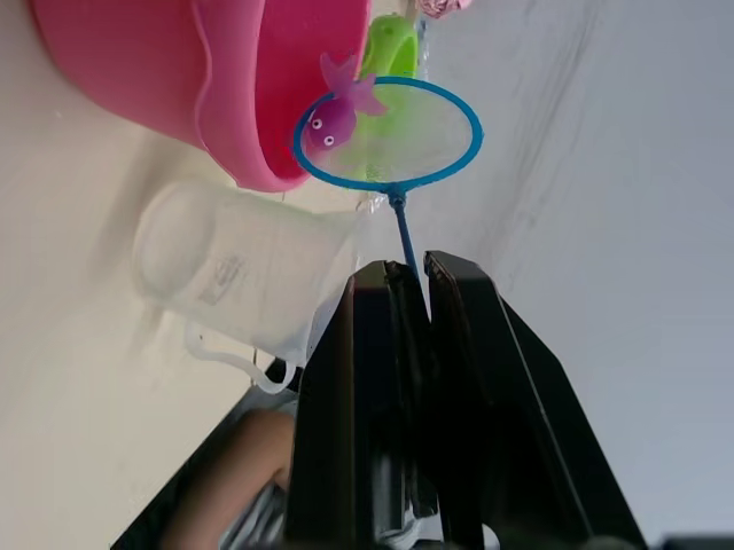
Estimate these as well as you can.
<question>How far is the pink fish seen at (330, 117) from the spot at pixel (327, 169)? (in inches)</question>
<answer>1.0 in</answer>
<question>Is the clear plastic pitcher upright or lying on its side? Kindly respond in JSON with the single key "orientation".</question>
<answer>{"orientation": "lying on its side"}</answer>
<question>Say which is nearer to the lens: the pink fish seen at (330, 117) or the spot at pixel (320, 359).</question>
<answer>the spot at pixel (320, 359)</answer>
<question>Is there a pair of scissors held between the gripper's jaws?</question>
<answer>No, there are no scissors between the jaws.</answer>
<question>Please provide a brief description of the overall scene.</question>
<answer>A black gripper holds a small net with a blue rim, near a purple toy with white eyes and a tail. A pink container, a translucent vessel with a handle and a bright green object are nearby on a pale surface. Part of a person's arm is visible near the lower edge.</answer>
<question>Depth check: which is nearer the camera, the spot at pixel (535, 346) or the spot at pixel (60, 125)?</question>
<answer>the spot at pixel (535, 346)</answer>
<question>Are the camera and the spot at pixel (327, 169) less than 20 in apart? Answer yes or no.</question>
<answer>yes</answer>
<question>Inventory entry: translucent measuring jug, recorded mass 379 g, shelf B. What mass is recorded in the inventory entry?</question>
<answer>379 g</answer>
